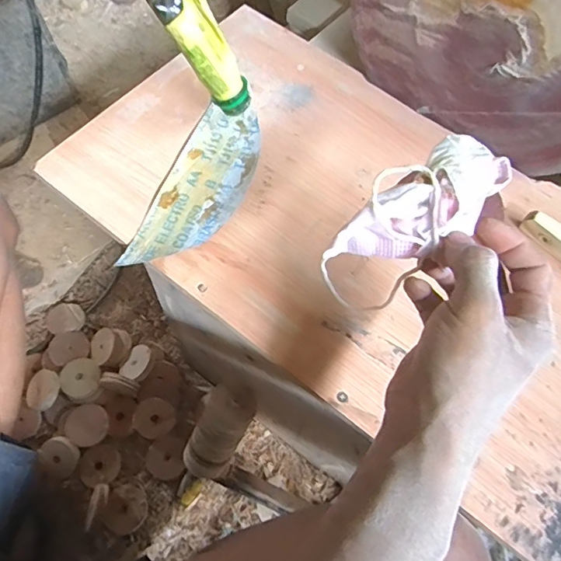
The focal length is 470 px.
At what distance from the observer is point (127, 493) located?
577 mm

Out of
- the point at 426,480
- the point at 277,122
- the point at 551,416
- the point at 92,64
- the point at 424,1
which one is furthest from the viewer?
the point at 92,64

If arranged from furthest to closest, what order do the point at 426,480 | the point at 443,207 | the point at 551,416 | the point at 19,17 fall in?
the point at 19,17 > the point at 551,416 > the point at 443,207 > the point at 426,480

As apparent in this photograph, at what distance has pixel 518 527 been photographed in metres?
0.315

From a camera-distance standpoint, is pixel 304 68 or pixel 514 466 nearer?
pixel 514 466

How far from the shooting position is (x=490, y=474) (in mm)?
330

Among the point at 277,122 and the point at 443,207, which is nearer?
the point at 443,207

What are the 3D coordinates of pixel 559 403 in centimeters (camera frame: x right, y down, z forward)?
(21.0, 9.3, 35.6)

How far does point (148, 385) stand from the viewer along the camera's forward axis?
636 millimetres

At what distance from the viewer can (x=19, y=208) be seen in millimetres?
812

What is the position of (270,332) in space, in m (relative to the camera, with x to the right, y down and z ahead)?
(-0.008, 0.040, 0.364)

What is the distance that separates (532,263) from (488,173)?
5.8cm

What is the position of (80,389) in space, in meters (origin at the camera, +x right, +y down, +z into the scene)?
(-0.264, 0.144, 0.624)

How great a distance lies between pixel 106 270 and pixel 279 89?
423 mm

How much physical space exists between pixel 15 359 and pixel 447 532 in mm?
431

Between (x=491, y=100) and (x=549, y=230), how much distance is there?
126mm

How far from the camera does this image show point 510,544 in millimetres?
309

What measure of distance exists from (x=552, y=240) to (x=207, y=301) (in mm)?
296

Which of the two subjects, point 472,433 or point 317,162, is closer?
point 472,433

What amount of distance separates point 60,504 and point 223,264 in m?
0.426

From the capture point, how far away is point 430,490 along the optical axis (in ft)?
0.738

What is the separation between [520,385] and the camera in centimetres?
23.7

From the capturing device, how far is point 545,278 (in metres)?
0.265
